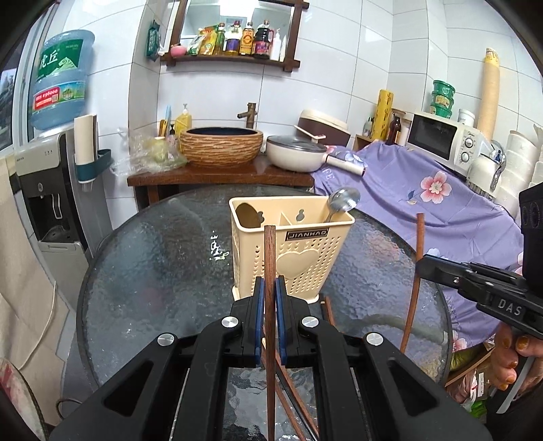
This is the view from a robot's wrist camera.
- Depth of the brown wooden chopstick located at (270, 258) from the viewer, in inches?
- about 4.4in
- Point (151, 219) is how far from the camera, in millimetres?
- about 459mm
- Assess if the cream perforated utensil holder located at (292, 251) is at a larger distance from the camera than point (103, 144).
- no
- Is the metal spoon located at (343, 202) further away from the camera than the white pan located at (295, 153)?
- no
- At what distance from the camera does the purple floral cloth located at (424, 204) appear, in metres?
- about 0.727m
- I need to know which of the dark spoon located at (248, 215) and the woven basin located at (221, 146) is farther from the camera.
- the woven basin
